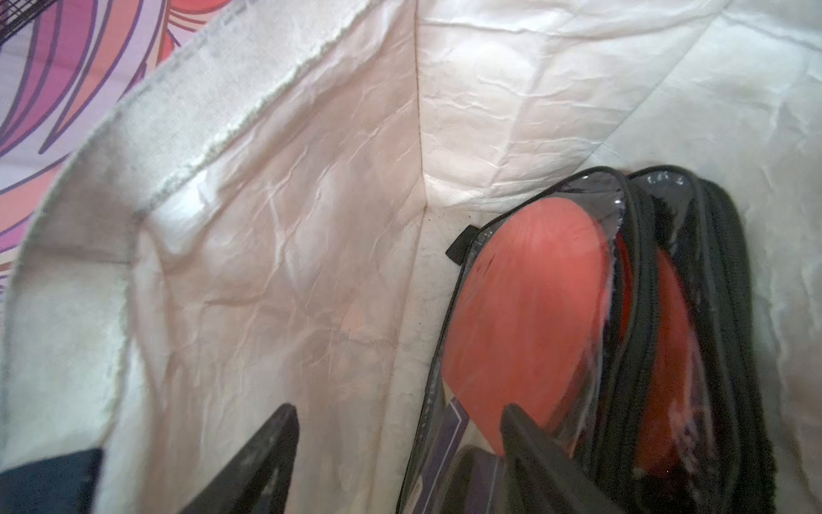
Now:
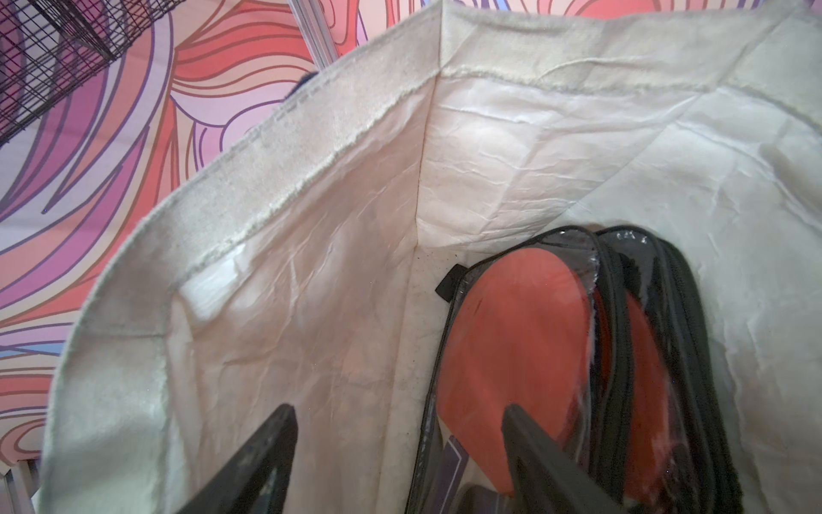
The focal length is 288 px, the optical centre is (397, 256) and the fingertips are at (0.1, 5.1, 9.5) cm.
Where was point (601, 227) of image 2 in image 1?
[630, 171]
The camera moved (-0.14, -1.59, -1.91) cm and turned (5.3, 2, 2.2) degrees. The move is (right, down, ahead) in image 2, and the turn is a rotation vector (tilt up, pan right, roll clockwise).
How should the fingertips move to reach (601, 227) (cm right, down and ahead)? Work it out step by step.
Match in image 1: (630, 171)
Lens distortion: small
With the camera's turn undone = (630, 171) rotated by (-5.3, -2, -2.2) degrees = (606, 193)
Shift in y = 193 - 227 = -34 px
Pixels from centre = 193 - 256 = -63 px
Depth = (focal length · move down - pixels from centre · move ahead) / shift = (288 · (-1.59) - (-63) · (-1.91)) / (-34) = (-457.92 - 120.33) / (-34) = -578.25 / (-34) = 17.0 cm
Right of the camera = (x - centre x) · depth / focal length = (601 - 397) · 17.0 / 288 = 12.0 cm
Down from the camera = (y - centre y) · depth / focal length = (227 - 256) · 17.0 / 288 = -1.7 cm
From the fingertips = (right, down, depth) - fingertips = (12.0, -1.7, 17.0) - (0.1, 5.1, 9.5) = (11.9, -6.8, 7.5) cm
Between the fingers? no
